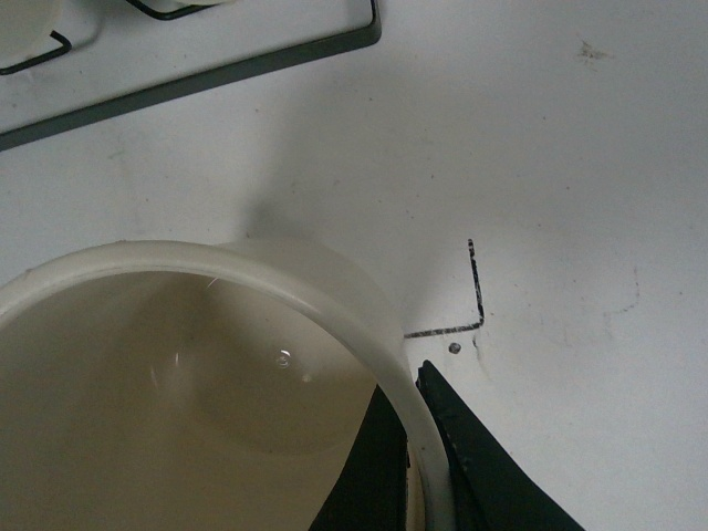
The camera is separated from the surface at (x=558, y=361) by 0.174 meters.
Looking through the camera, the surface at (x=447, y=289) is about 0.181 meters away.
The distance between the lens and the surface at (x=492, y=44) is 0.172 meters.
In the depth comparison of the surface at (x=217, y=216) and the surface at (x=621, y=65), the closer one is the surface at (x=621, y=65).
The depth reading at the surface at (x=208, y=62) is 0.192 meters.
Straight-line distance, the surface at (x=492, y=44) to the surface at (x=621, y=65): 0.048 meters.
